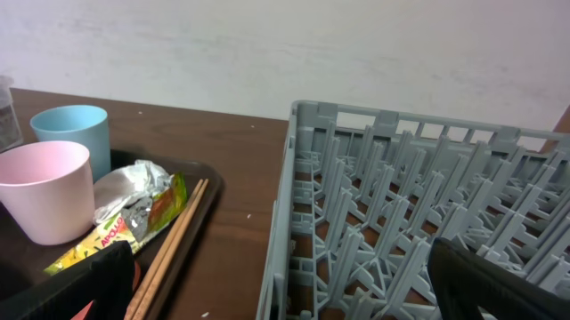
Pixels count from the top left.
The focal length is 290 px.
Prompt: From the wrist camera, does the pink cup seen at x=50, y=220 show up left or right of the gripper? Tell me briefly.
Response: Confirmed: left.

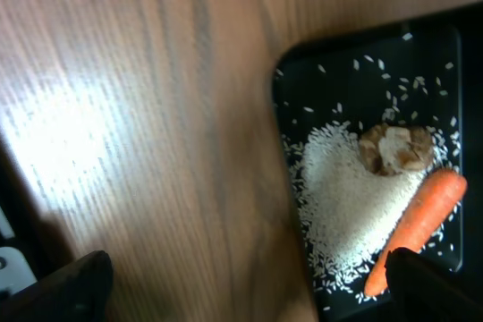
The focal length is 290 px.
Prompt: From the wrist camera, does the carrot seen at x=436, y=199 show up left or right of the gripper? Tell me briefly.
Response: Confirmed: right.

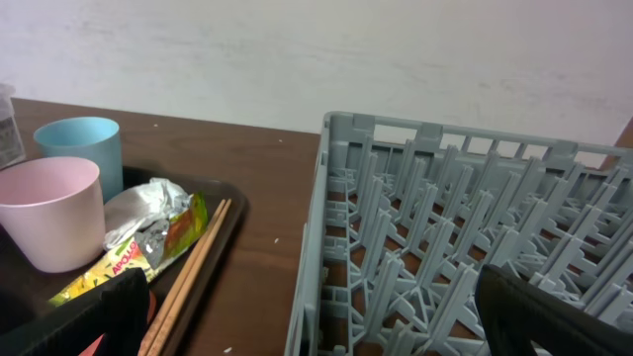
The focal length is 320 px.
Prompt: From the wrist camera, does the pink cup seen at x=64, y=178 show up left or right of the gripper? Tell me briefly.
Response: Confirmed: left.

